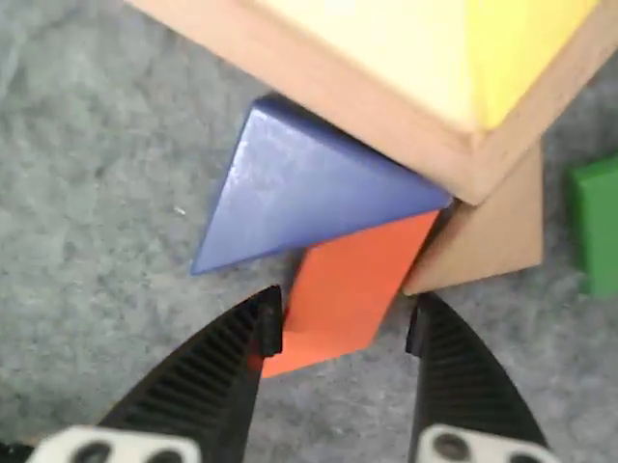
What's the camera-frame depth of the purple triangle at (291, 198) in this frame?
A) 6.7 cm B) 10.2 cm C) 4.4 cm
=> B
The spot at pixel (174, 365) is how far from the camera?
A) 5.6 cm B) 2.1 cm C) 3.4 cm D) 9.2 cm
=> D
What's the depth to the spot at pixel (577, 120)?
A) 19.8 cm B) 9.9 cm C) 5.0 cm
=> B
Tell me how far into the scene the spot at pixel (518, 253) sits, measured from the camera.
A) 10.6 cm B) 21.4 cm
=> A
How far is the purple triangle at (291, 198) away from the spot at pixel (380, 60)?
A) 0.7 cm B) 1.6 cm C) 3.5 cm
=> C
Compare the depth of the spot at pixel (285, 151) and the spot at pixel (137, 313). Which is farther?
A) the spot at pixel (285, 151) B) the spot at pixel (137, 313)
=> B
